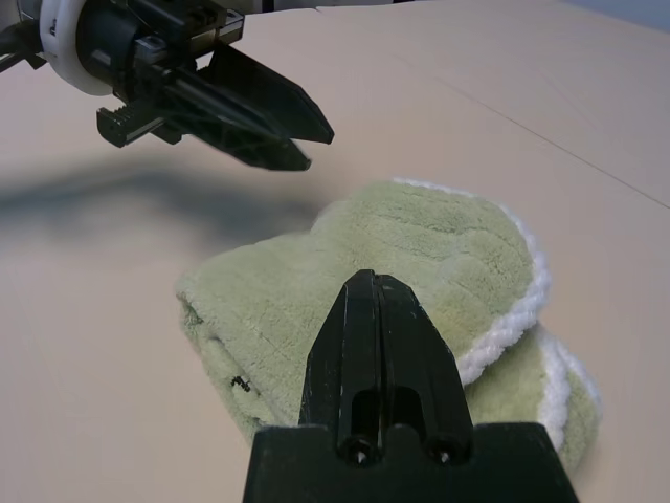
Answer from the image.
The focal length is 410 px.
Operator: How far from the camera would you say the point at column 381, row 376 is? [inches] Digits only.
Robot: 3.2
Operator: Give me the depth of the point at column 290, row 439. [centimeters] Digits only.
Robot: 6.4
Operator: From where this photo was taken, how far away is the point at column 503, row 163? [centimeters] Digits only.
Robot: 37.2
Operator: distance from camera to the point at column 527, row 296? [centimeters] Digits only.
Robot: 14.2
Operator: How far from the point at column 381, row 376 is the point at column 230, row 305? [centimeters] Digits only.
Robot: 9.7
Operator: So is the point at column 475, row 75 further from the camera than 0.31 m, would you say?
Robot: yes
